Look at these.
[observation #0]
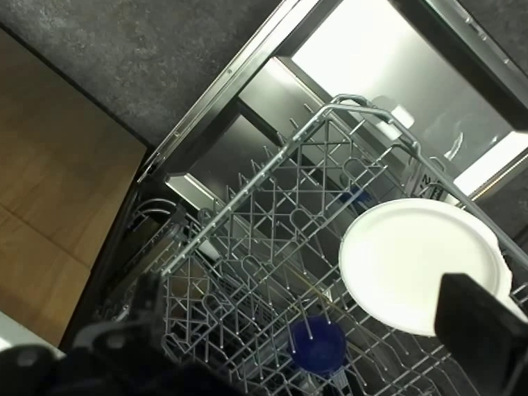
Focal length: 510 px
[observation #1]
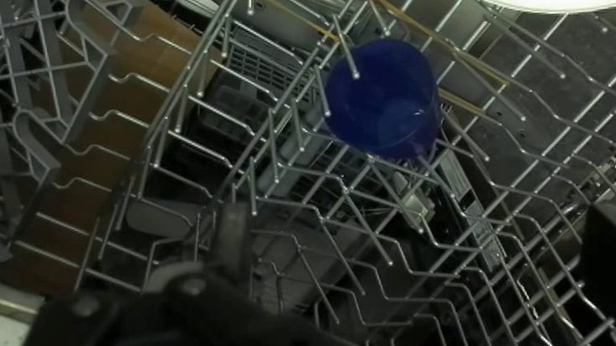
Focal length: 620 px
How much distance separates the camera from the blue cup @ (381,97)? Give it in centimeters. 41.1cm
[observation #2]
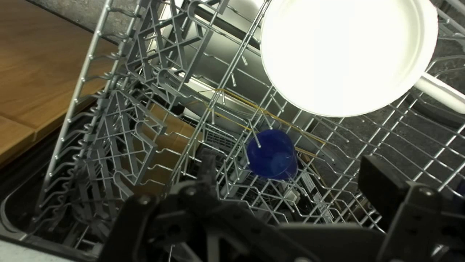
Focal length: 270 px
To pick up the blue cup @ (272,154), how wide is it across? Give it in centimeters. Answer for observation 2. 7.5cm
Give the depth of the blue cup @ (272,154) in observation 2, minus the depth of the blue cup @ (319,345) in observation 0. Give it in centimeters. -28.4cm
